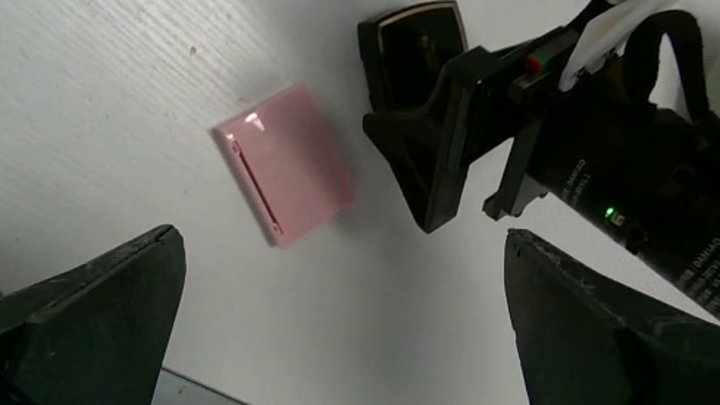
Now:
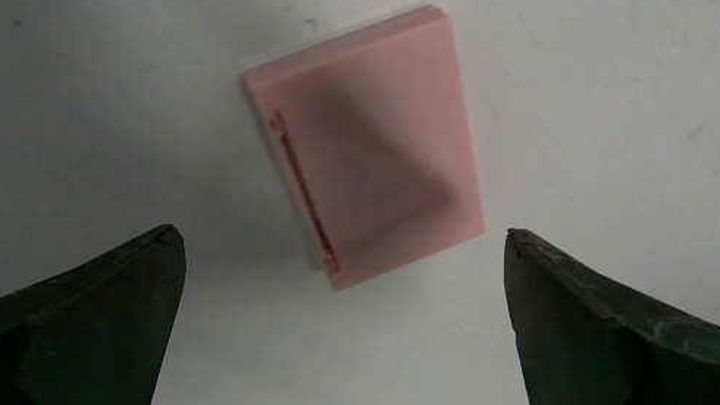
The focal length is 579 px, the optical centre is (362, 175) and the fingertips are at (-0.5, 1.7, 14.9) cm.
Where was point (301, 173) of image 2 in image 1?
[253, 175]
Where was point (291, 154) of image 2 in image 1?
[247, 166]
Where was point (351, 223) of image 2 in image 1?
[285, 204]
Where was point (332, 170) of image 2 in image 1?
[269, 172]
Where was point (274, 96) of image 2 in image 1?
[232, 133]
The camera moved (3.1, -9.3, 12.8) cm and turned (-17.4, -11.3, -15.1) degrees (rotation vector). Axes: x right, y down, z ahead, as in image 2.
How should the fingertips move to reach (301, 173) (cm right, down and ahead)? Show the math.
Same point in image 1: (253, 175)
Lens distortion: small
Without the rotation = (253, 175) rotated by (17.4, 11.3, 15.1) degrees = (393, -18)
Shift in y = -18 - 173 = -191 px
Pixels from centre = -18 - 175 = -193 px
Depth = (focal length × move down - pixels from centre × move ahead) / shift = (579 × (-9.3) - (-193) × 12.8) / (-191) = (-5384.7 - (-2470.4)) / (-191) = -2914.3 / (-191) = 15.3 cm
Right of the camera = (x - centre x) × depth / focal length = (301 - 362) × 15.3 / 579 = -1.6 cm
Down from the camera = (y - centre y) × depth / focal length = (173 - 175) × 15.3 / 579 = -0.1 cm
From the fingertips = (right, down, depth) - fingertips = (-1.6, -0.1, 15.3) - (-0.5, 1.7, 14.9) = (-1.1, -1.8, 0.4) cm
If I closed now, would that point be between the fingertips? maybe
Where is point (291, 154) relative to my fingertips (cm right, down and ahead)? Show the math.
Same point in image 1: (247, 166)
Lens distortion: small
Without the rotation = (247, 166) rotated by (17.4, 11.3, 15.1) degrees = (389, -29)
Shift in y = -29 - 154 = -183 px
Pixels from centre = -29 - 175 = -204 px
Depth = (focal length × move down - pixels from centre × move ahead) / shift = (579 × (-9.3) - (-204) × 12.8) / (-183) = (-5384.7 - (-2611.2)) / (-183) = -2773.5 / (-183) = 15.2 cm
Right of the camera = (x - centre x) × depth / focal length = (291 - 362) × 15.2 / 579 = -1.9 cm
Down from the camera = (y - centre y) × depth / focal length = (154 - 175) × 15.2 / 579 = -0.6 cm
From the fingertips = (right, down, depth) - fingertips = (-1.9, -0.6, 15.2) - (-0.5, 1.7, 14.9) = (-1.4, -2.3, 0.3) cm
If I closed now, would that point be between the fingertips? no
